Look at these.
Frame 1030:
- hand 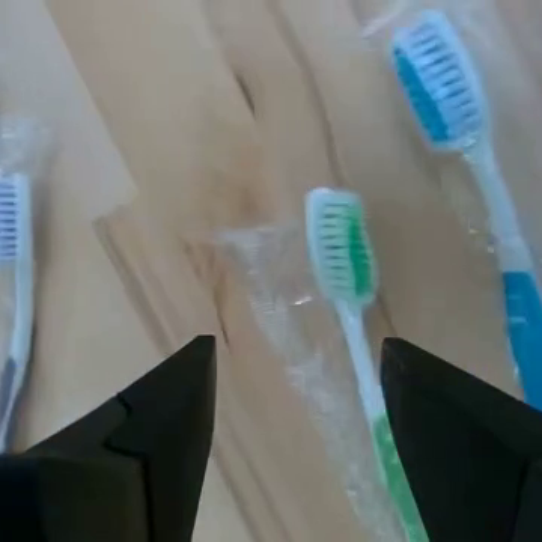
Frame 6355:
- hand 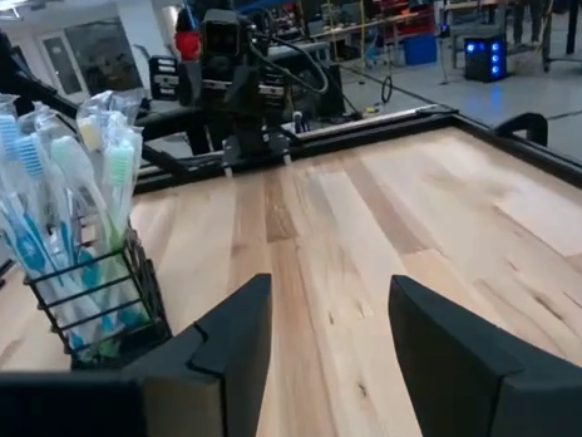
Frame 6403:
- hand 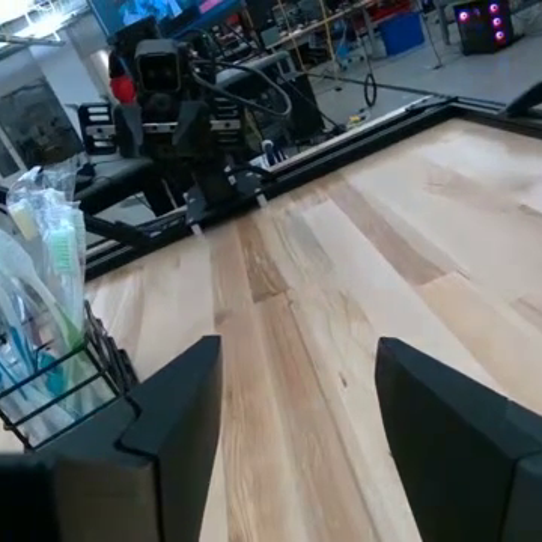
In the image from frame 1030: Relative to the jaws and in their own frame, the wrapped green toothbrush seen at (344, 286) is 14 millimeters to the right, 6 millimeters up and 27 millimeters forward.
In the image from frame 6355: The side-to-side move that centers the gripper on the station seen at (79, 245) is 171 millimeters to the left.
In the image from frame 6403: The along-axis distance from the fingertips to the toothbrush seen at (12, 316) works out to 176 millimeters.
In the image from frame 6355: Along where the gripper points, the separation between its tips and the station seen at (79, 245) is 183 millimeters.
